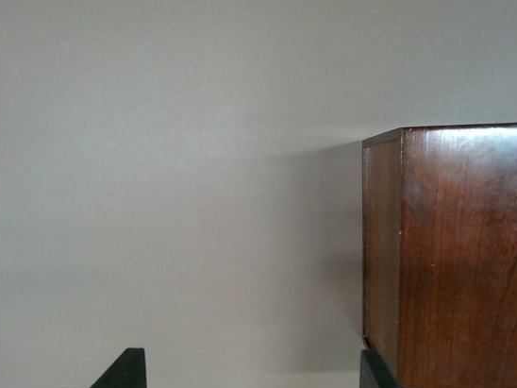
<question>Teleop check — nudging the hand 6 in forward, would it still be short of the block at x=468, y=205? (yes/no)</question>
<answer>Yes.</answer>
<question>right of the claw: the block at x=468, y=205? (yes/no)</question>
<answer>Yes.</answer>
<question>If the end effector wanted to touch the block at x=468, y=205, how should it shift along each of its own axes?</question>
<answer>Right by 8.6 in, then up by 2.7 in, then forward by 9.4 in.</answer>
